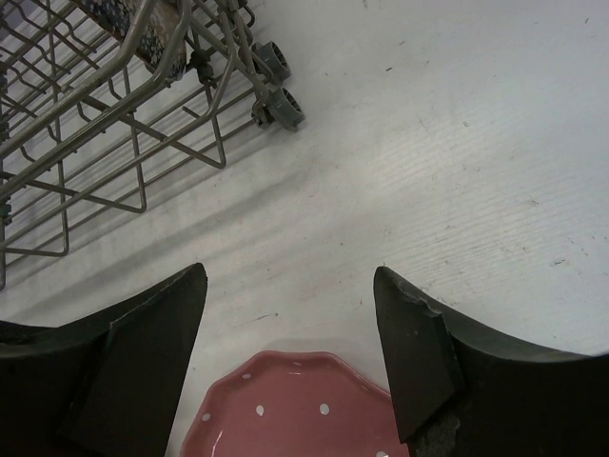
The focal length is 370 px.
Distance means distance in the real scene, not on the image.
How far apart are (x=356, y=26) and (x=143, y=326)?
0.290m

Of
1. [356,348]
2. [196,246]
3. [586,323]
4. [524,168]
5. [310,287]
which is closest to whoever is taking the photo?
[586,323]

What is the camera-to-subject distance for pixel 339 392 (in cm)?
24.1

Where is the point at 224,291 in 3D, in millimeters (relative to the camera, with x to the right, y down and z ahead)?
(-67, 48, 308)

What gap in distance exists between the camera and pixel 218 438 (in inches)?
10.76

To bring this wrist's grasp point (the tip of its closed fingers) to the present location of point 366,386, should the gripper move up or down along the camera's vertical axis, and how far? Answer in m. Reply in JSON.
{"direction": "down", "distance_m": 0.077}

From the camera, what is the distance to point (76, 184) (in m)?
0.421

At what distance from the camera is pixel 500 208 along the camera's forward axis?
0.227 meters

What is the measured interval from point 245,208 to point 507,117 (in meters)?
0.202

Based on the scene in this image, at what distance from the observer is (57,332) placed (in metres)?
0.081

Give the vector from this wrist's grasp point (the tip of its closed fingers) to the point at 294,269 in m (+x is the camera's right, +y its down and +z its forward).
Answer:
(-0.002, 0.011, 0.134)

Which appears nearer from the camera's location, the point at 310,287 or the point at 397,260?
the point at 397,260

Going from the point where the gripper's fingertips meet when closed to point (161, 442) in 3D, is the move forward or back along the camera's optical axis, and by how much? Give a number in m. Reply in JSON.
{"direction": "back", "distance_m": 0.045}

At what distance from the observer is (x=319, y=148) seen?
0.292 meters

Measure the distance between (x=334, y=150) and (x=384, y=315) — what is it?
0.179m

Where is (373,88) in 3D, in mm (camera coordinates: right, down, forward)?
(52, -110, 280)

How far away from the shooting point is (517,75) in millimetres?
236

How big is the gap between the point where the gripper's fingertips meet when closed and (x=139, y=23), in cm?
12.7

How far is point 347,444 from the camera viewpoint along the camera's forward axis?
0.767 feet

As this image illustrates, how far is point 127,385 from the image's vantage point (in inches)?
3.29

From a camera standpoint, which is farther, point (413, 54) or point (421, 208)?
point (413, 54)

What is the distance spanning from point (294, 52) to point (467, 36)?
0.455 feet

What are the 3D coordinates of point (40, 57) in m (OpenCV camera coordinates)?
(-0.345, -0.230, 0.481)

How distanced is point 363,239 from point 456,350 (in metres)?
0.190

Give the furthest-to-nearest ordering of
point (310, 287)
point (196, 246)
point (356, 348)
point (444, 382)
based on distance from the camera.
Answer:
point (196, 246), point (310, 287), point (356, 348), point (444, 382)

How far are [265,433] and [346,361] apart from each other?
0.257ft
